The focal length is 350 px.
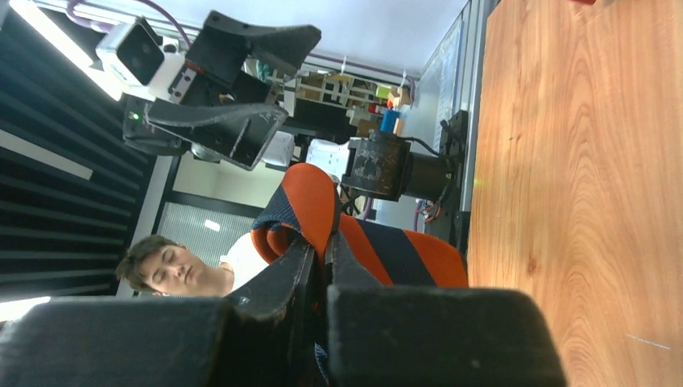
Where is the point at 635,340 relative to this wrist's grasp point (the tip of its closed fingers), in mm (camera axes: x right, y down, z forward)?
(172, 65, 42)

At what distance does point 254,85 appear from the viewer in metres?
0.362

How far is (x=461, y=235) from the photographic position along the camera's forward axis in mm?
425

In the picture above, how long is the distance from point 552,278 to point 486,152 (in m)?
0.184

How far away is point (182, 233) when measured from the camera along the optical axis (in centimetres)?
373.7

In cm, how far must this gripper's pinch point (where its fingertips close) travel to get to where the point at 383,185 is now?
30.2

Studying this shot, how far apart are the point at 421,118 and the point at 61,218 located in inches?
138.47

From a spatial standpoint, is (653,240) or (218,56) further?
(218,56)

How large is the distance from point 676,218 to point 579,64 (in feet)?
0.505

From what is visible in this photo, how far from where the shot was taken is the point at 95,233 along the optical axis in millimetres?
3411

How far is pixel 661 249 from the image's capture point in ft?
0.616

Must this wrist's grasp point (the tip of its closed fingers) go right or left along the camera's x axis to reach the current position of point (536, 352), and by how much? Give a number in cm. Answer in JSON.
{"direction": "right", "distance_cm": 2.3}

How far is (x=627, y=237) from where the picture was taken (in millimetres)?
208

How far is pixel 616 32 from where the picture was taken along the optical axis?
248 millimetres

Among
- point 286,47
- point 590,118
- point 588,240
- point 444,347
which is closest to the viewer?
point 444,347

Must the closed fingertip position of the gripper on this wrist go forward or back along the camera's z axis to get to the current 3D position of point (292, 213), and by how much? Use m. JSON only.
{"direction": "back", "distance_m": 0.019}

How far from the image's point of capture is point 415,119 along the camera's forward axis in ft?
2.467

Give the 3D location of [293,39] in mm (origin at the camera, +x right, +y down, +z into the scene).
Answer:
(-42, -143, 325)

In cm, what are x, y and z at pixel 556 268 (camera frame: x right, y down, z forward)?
(16.6, 5.8, 26.0)

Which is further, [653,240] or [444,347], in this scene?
[653,240]

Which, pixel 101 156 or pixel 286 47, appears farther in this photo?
pixel 101 156

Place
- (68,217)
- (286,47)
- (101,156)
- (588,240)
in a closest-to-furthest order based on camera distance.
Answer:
(588,240) < (286,47) < (68,217) < (101,156)

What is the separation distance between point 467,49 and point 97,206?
151.79 inches

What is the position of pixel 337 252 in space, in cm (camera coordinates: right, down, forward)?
(0.0, 2.0, 11.1)

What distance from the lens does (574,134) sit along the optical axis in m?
0.269

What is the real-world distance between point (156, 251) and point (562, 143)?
755mm
